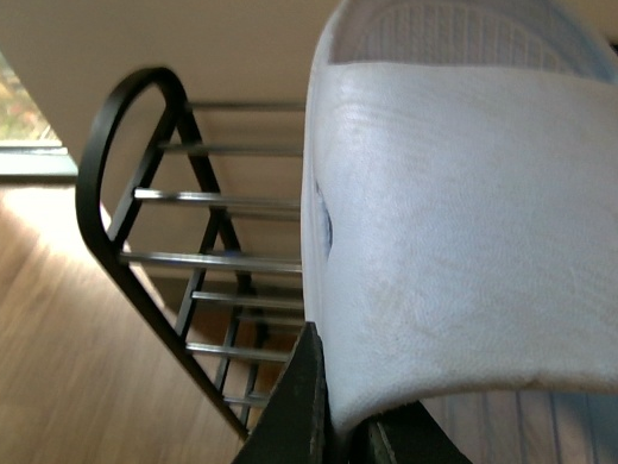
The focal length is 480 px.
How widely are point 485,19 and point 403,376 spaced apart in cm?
12.1

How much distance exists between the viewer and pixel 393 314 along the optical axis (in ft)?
0.238

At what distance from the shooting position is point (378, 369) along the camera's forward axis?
0.230 ft

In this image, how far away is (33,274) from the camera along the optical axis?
971mm

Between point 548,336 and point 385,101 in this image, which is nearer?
point 548,336

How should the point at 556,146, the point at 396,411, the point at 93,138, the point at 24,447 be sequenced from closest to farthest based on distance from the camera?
the point at 396,411 < the point at 556,146 < the point at 93,138 < the point at 24,447

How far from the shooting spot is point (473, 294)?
72 mm

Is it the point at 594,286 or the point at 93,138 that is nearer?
the point at 594,286

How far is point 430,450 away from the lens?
64 millimetres

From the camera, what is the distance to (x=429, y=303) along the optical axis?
0.072 metres

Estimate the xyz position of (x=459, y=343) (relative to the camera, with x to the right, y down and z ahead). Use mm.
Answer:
(22, 16, 69)

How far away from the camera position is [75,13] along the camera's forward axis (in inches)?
15.96

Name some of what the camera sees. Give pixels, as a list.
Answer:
- rack (112, 165)

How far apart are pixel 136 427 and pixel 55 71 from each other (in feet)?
1.813

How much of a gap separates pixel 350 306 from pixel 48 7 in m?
0.454

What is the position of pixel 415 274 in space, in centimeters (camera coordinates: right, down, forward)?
(1.7, 0.7, 7.5)

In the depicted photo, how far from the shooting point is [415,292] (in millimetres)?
73

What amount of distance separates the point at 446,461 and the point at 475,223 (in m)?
0.036
